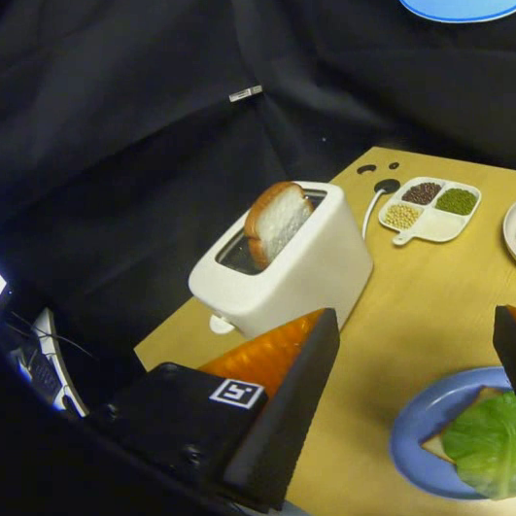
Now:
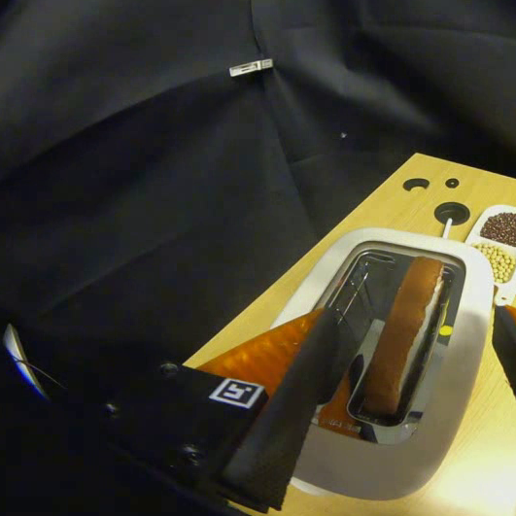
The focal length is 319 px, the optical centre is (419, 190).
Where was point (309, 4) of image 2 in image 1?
[280, 40]
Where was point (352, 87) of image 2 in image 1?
[321, 101]
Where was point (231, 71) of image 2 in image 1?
[231, 98]
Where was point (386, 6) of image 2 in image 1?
[332, 36]
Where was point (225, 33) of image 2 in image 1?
[223, 67]
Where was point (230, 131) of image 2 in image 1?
[235, 142]
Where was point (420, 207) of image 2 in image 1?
[364, 185]
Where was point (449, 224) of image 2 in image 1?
[379, 194]
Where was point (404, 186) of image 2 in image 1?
[358, 171]
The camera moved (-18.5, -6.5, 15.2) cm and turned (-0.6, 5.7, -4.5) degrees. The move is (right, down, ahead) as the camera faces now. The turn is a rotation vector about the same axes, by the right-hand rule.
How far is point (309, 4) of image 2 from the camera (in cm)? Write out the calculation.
Same point in image 1: (280, 40)
Lens distortion: too large to triangulate
Depth ~ 54.0 cm
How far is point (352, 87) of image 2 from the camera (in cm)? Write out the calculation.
Same point in image 1: (321, 101)
Lens distortion: too large to triangulate
Depth ~ 64.7 cm
